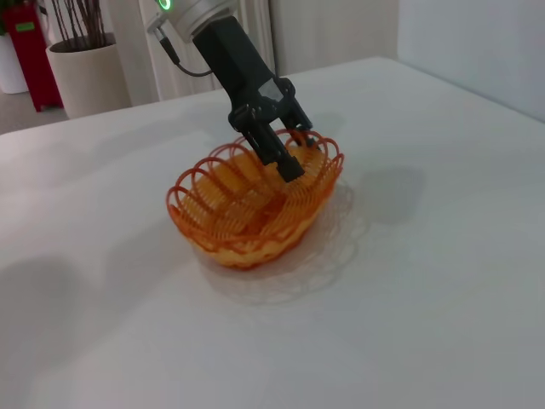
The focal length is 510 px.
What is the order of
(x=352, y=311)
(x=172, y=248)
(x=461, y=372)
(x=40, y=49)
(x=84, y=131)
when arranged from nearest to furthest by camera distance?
(x=461, y=372), (x=352, y=311), (x=172, y=248), (x=84, y=131), (x=40, y=49)

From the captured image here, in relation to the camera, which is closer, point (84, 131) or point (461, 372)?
point (461, 372)

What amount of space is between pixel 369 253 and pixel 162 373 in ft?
0.555

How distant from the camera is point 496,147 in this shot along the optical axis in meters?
0.511

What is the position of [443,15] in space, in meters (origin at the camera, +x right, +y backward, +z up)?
(0.216, -0.680, 0.248)

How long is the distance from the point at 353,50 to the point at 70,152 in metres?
0.968

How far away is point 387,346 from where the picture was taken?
0.304 metres

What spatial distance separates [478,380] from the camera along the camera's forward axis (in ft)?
0.908

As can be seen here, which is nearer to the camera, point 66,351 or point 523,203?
point 66,351

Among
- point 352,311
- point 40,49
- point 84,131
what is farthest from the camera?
point 40,49

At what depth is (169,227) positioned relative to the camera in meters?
0.447

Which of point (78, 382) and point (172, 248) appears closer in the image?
point (78, 382)

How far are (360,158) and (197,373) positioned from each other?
29.5cm

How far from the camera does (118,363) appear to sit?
315 mm

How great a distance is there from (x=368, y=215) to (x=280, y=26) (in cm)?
168.8

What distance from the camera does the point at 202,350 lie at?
0.316 m

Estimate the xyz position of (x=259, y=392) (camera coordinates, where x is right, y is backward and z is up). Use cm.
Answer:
(-1.0, -28.4, -10.2)

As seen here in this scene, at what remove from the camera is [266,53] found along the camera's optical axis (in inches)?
83.64

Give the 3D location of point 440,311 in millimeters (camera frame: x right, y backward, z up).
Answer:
(102, -324, -66)

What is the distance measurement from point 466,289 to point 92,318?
251 millimetres

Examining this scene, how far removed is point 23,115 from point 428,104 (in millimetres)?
2612

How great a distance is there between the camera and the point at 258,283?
1.202 ft

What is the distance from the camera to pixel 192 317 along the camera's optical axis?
343 millimetres
